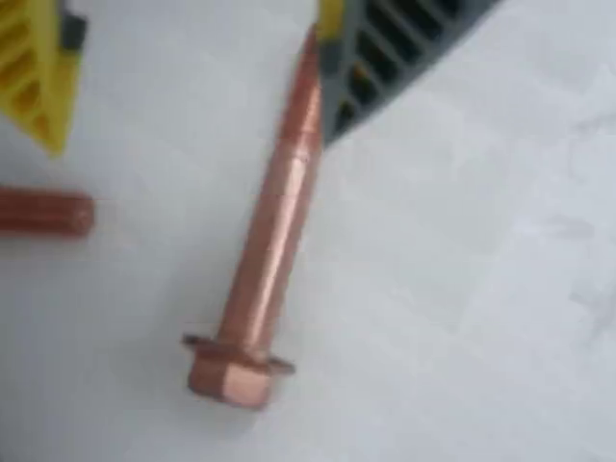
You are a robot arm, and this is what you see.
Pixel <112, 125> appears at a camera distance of 194 mm.
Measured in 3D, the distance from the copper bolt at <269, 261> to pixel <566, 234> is 133 mm.
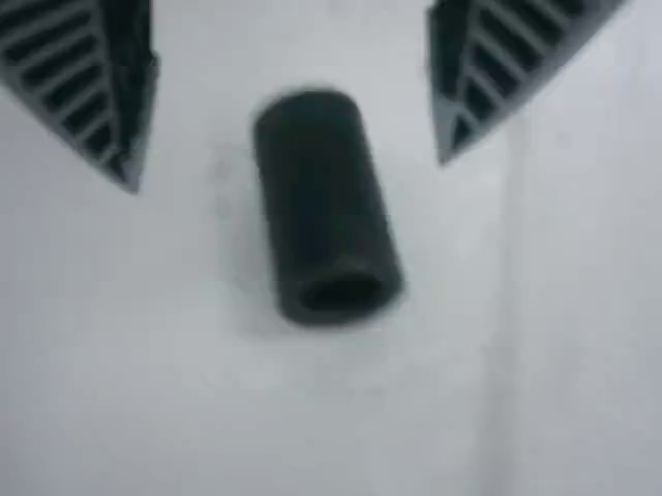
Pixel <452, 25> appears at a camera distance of 77 mm.
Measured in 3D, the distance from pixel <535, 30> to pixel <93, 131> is 75 mm.
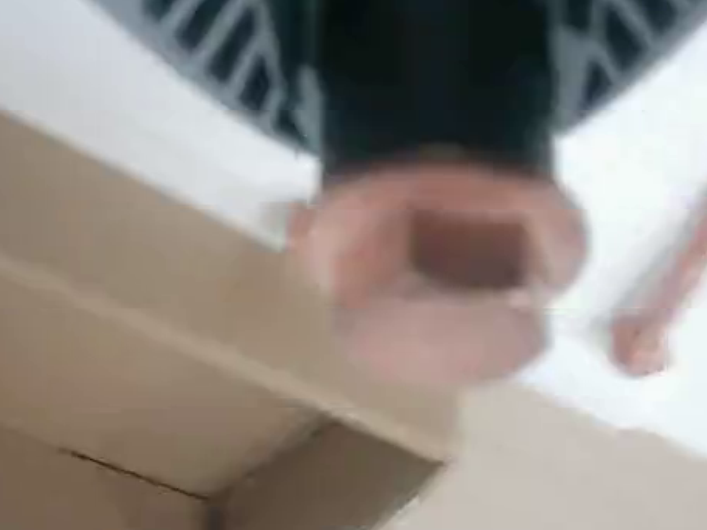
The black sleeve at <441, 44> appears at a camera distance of 107 mm.
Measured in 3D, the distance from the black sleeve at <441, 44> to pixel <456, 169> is 21 mm.
